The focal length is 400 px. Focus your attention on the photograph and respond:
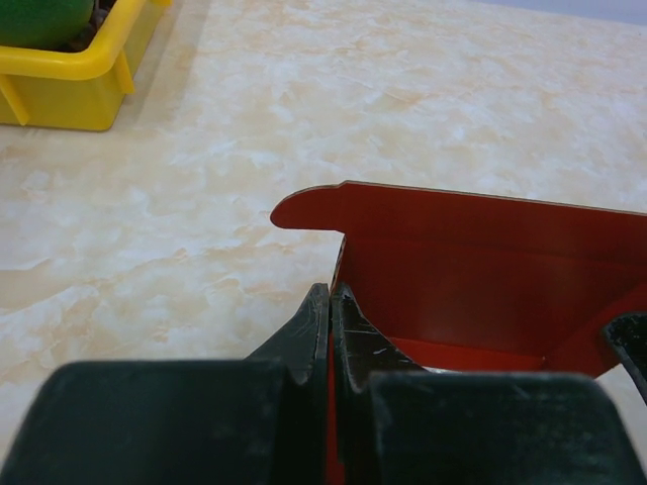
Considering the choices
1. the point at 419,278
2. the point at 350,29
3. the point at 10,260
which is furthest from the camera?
the point at 350,29

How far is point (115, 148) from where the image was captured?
27.7cm

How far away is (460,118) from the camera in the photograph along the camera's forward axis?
1.167 ft

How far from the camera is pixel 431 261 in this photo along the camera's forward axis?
0.148m

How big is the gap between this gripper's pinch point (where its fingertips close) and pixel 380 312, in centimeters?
4.1

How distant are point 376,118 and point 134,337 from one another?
0.251 metres

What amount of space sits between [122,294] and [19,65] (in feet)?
0.485

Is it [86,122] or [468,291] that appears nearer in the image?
[468,291]

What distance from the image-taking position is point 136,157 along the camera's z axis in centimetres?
27.5

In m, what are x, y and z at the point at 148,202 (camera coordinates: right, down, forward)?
(-0.116, -0.026, 0.253)

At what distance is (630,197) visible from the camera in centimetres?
32.1

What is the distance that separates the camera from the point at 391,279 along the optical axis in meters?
0.158

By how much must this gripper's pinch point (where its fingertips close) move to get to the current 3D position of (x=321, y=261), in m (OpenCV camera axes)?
(-0.005, -0.008, 0.094)

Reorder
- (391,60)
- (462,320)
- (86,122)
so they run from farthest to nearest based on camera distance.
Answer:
(391,60), (86,122), (462,320)

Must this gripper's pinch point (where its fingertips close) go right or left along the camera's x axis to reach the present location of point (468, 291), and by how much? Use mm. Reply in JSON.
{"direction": "right", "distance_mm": 58}

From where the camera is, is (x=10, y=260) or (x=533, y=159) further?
(x=533, y=159)

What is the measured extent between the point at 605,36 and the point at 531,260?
542 mm

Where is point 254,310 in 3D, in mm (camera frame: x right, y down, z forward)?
(-41, 37, 218)

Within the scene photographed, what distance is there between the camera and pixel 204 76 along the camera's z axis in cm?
34.2

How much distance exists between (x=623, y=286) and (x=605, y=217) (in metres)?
0.044

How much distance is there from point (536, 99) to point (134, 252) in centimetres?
39.2

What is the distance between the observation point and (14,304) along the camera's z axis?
20.2 centimetres

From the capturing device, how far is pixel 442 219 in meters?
0.129

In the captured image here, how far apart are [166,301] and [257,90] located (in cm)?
20.8

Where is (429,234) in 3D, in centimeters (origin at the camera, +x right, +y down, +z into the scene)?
(3.4, -0.3, 13.5)

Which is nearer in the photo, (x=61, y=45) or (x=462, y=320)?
(x=462, y=320)

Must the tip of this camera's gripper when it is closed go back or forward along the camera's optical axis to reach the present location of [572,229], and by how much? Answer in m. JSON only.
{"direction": "back", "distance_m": 0.019}
